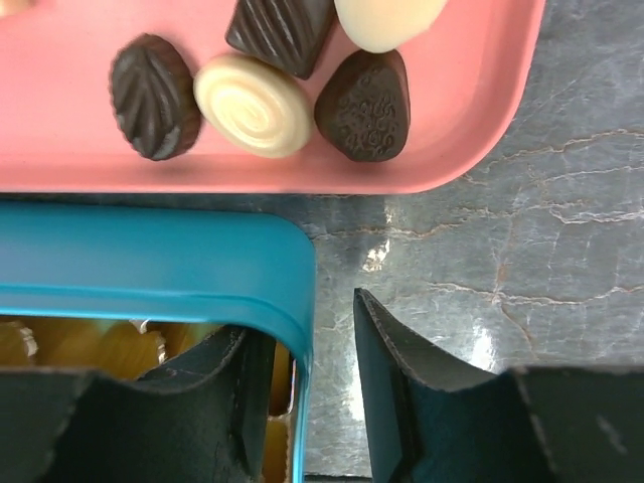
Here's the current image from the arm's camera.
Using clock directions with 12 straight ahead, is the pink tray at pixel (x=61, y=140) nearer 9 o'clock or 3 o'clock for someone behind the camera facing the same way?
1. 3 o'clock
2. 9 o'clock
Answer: 2.
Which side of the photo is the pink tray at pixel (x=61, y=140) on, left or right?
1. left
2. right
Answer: 1.
